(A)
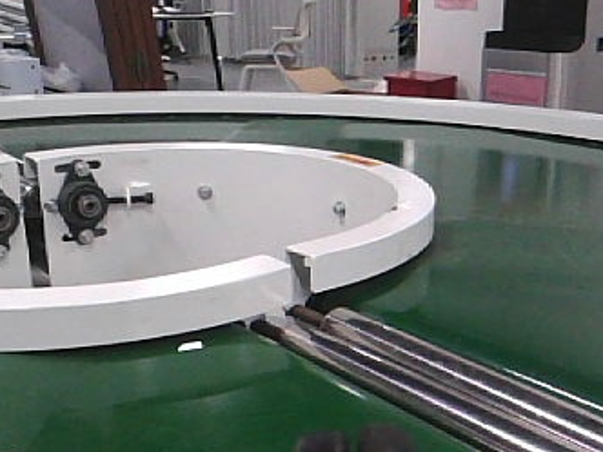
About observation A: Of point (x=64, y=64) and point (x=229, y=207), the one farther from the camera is point (x=64, y=64).
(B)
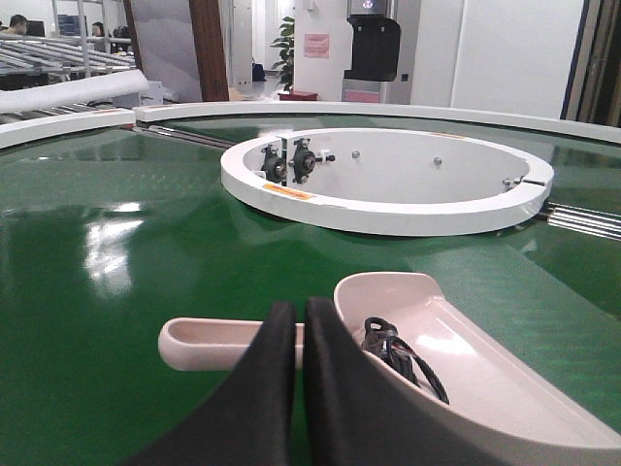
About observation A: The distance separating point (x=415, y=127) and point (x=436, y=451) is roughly 116.5 cm.
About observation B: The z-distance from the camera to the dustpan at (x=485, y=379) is 37.4 cm.
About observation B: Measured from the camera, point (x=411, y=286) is 46.1 cm away.
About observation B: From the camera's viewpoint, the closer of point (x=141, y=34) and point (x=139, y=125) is point (x=139, y=125).
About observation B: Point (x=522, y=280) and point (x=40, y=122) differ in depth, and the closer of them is point (x=522, y=280).
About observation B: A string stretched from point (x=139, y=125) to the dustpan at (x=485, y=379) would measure 122.1 cm.
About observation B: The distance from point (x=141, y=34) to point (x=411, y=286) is 209.7 cm.
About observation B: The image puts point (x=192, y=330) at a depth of 27.6 cm.
